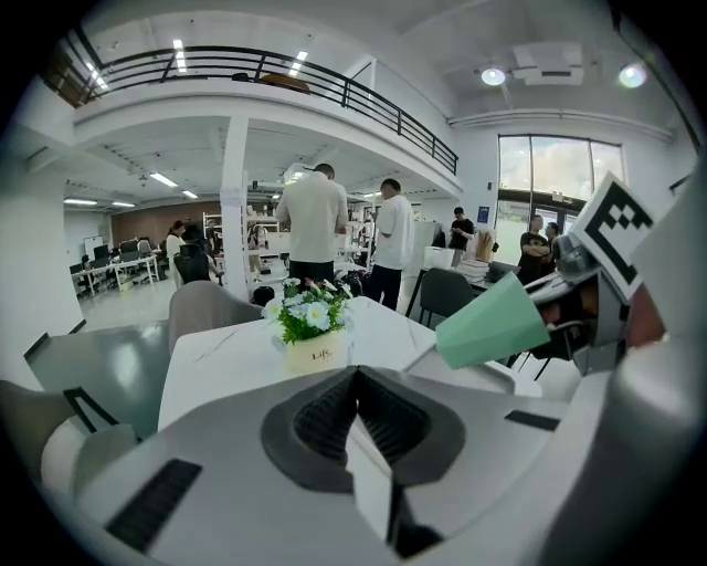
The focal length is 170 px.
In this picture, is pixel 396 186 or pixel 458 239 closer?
pixel 396 186

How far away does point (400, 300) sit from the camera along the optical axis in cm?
273.8

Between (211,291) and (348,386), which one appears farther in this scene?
(211,291)

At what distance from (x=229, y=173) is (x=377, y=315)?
2131 mm

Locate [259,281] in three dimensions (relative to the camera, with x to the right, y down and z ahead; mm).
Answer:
(-1279, -8, 2100)

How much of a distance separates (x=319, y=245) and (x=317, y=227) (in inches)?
5.50

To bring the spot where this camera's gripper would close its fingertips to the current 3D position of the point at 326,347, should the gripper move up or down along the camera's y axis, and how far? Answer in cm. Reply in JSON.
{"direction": "down", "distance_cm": 8.6}

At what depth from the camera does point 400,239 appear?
4.356 feet

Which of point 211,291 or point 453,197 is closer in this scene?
point 211,291

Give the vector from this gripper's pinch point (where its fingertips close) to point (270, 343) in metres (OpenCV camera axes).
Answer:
(-0.225, 0.108, 0.287)

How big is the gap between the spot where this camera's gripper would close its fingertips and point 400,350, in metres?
0.34

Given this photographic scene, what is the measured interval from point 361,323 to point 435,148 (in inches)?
192.70

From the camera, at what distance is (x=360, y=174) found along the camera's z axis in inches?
150.80

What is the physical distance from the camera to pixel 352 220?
2.70 m

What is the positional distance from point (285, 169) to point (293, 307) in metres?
4.26

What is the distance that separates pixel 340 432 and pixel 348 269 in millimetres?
2530

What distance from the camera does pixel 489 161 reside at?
310.7 centimetres

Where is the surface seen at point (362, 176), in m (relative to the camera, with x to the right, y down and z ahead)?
(0.270, -2.824, 4.007)

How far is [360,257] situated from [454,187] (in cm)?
334.5

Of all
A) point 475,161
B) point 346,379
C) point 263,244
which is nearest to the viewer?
point 346,379

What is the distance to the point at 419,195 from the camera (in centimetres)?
488.1

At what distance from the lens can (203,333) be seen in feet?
1.25

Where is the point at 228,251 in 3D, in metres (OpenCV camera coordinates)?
(-1.437, -0.352, 1.645)

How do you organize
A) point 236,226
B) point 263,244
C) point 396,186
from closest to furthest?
point 396,186 < point 236,226 < point 263,244

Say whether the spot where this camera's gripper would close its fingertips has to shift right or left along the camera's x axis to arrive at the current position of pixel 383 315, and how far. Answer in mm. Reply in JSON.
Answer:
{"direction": "right", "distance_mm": 104}

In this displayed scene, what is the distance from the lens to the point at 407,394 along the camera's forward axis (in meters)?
0.07

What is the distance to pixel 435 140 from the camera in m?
3.19
